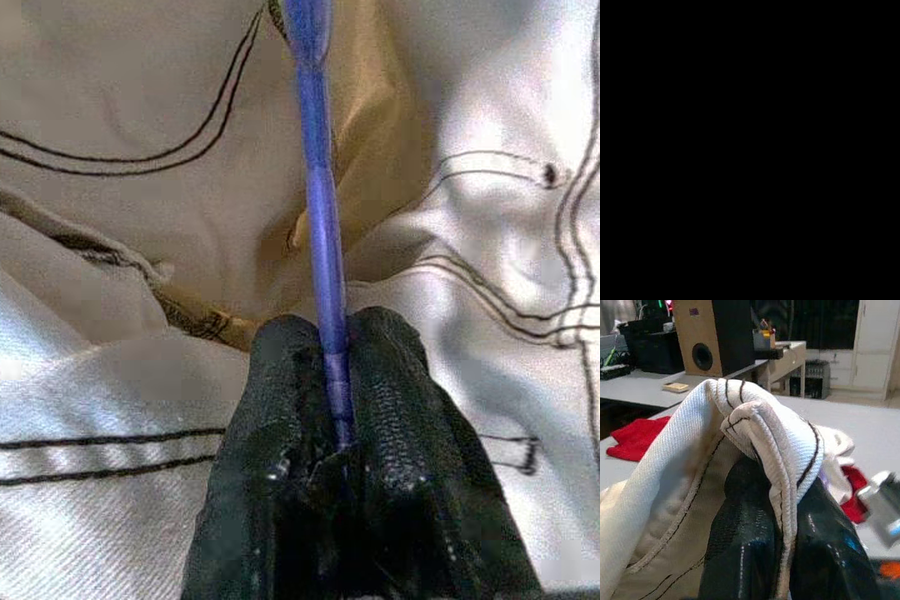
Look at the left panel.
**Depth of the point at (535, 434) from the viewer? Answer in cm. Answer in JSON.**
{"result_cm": 12.2}

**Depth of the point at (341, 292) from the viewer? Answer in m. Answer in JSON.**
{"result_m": 0.088}

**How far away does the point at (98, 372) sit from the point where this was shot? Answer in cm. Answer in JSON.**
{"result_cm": 9.0}

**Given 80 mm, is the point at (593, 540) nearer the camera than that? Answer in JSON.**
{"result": false}

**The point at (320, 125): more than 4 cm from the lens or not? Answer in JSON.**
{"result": true}

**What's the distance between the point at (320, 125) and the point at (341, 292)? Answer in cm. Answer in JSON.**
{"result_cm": 2.9}

